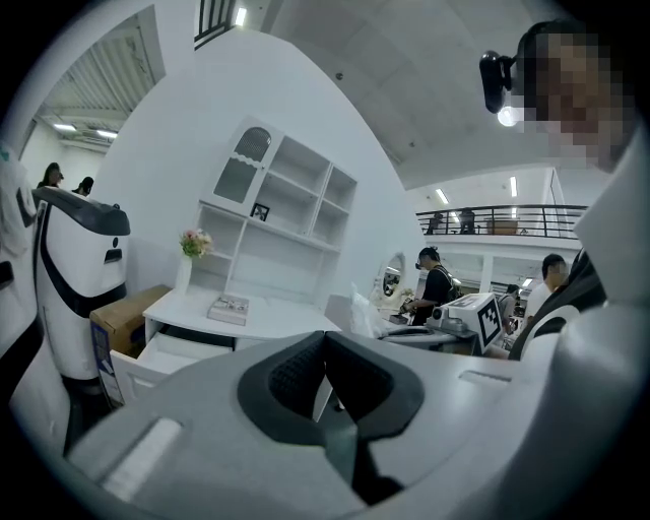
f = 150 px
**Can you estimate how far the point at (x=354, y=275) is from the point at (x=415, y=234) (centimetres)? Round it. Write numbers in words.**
one hundred forty-eight centimetres

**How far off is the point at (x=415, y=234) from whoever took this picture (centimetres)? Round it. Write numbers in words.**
two hundred thirty-three centimetres

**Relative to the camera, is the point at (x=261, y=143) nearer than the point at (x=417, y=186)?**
yes

